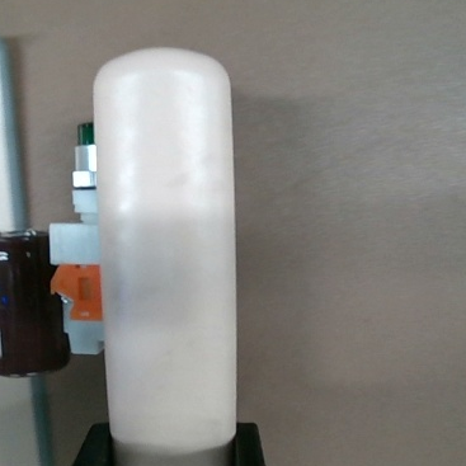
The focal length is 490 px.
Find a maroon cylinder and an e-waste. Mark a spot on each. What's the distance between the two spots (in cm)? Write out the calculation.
Maroon cylinder: at (26, 302), depth: about 17.5 cm
E-waste: at (57, 300), depth: about 17.9 cm
Gap across the image: about 1.0 cm
Depth gap = 17.9 - 17.5 = 0.4 cm
Straight-line distance = sqrt(gap across the image^2 + depth gap^2) = sqrt(1.0^2 + 0.4^2) = 1.1 cm
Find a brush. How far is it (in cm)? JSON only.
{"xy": [169, 255], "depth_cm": 12.8}
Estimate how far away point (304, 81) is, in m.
0.180
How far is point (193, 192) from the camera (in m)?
0.126
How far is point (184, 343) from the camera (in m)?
0.131
